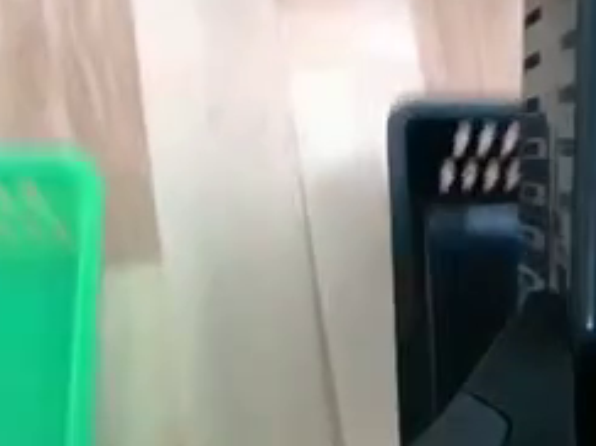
How far away does the spot at x=531, y=344 sit from the point where this was shot (centimeters)? No need to be exact.
8 centimeters
Estimate the distance from the camera to the spot at x=212, y=312. Use centimeters. No need to be exact.
25 centimeters
What's the z-distance of the spot at x=459, y=204 from the camera (centimeters)? No need to be exact.
23 centimeters
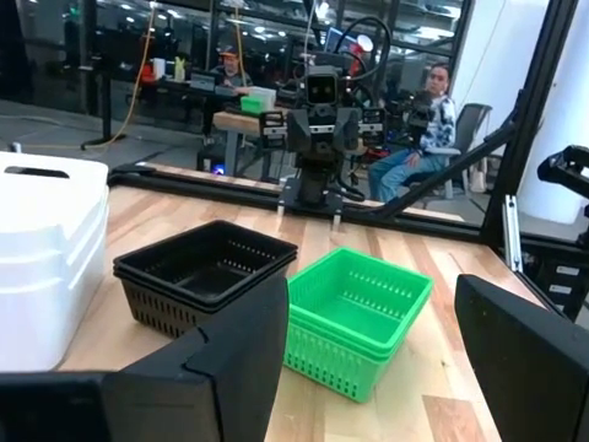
How far away does the spot at x=112, y=357 sit from the point where this was shot (centimeters)? No need to be exact.
35 centimeters
Estimate the distance from the camera to the spot at x=147, y=20. Use centimeters. No need to be exact.
374 centimeters
What's the z-distance of the spot at x=222, y=373 from the camera (centimeters)? No need to be exact.
6 centimeters
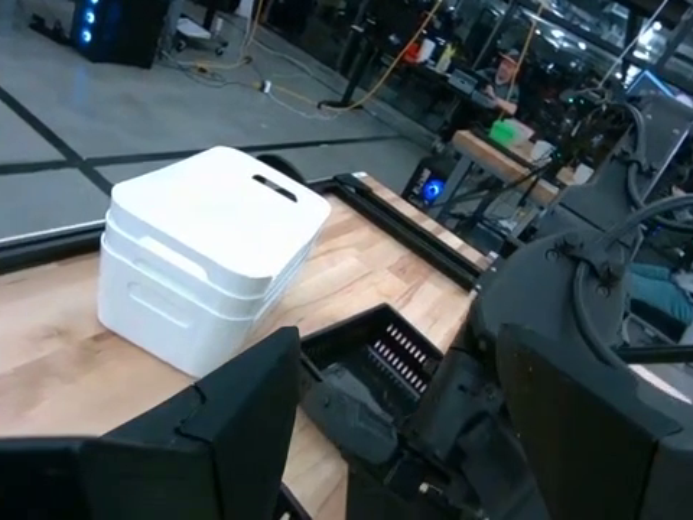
How far away does the spot at x=591, y=35 sit from the point where this was shot (centimeters)? No need to be exact.
368 centimeters
Estimate the distance from the camera to the spot at x=96, y=165. Use centimeters. No need to be exact.
222 centimeters
What's the z-distance of the spot at x=651, y=304 from the camera (centimeters)? No need to be exact.
209 centimeters
